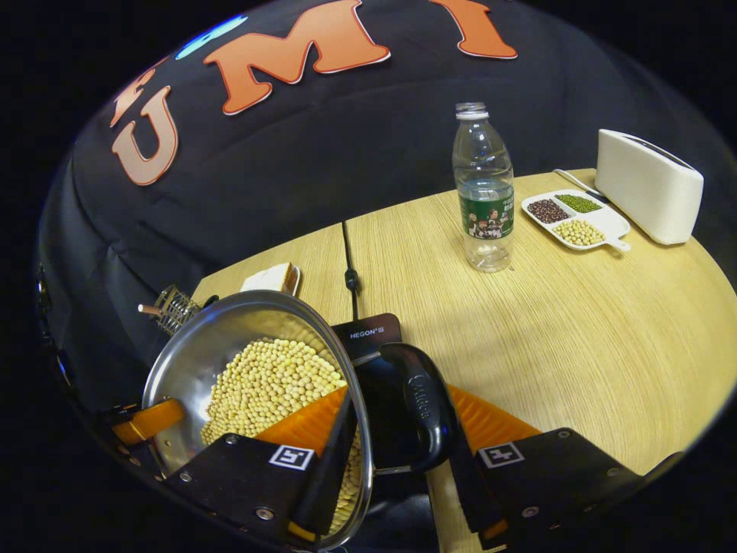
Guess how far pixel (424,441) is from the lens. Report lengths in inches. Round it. Estimated at 3 in.
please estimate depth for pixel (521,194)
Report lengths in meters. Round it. Estimated at 0.38 m.
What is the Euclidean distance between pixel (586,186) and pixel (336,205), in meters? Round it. Roughly 0.54 m in a straight line.
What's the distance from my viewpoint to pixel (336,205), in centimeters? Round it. The camera is 52 cm from pixel (336,205).
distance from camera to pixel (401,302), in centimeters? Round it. It's roughly 29 cm from the lens.
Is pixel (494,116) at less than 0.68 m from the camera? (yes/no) yes
